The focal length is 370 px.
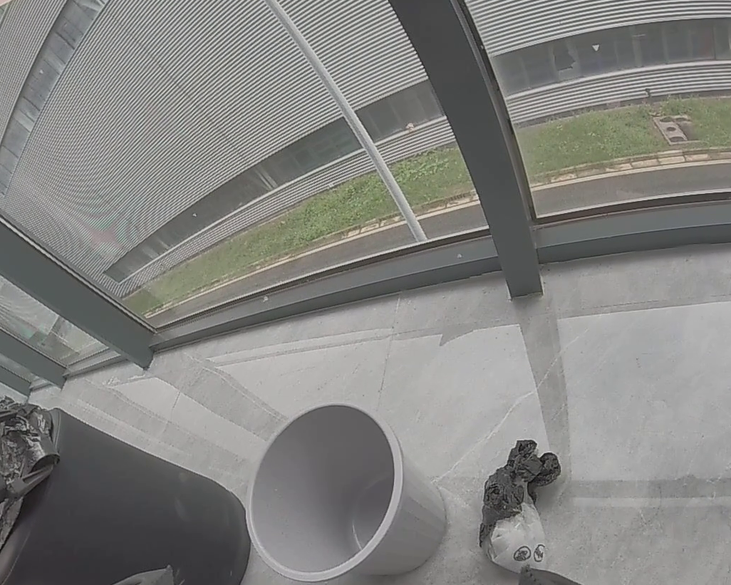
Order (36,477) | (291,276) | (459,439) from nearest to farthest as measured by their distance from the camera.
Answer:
(36,477) < (459,439) < (291,276)

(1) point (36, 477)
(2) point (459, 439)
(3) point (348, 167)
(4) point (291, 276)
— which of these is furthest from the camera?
(4) point (291, 276)

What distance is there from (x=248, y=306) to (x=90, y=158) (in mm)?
623

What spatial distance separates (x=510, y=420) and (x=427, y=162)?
0.50 metres

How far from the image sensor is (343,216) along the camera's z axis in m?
0.88

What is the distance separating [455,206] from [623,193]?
0.34 meters

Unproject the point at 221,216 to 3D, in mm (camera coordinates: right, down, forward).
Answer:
(-363, -205, 927)

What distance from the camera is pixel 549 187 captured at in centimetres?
69.8

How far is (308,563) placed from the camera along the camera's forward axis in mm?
382

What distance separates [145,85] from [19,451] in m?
0.72

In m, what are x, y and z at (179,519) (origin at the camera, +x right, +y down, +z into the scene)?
(-0.320, 0.370, 0.495)

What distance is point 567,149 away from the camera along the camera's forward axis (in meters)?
0.63

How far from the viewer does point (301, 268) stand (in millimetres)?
1031

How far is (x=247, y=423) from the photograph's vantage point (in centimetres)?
86.7

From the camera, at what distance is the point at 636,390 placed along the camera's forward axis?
494mm

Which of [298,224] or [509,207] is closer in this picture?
[509,207]

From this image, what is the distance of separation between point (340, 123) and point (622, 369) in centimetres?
65.4

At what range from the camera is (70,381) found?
207.4 centimetres

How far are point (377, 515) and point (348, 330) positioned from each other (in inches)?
18.29

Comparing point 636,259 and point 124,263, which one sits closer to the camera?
point 636,259

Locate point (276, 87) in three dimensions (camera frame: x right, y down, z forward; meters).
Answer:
(-0.155, -0.384, 0.656)

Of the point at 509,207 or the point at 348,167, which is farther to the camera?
the point at 348,167

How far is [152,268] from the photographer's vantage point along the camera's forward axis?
1.13m
